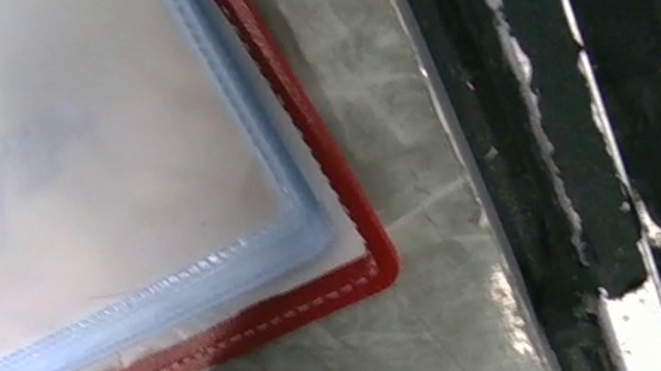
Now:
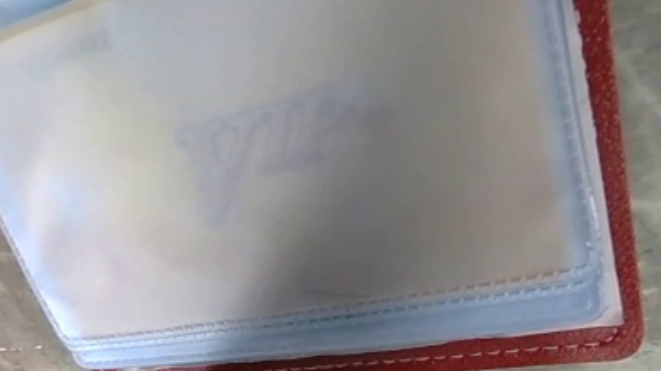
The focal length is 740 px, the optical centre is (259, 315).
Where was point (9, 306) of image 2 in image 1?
out of view
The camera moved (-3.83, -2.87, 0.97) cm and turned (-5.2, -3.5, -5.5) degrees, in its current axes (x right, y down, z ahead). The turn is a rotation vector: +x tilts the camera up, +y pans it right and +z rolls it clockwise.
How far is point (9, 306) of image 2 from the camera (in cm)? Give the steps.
Same point in image 1: out of view, so can't triangulate
Depth ≈ 15.8 cm
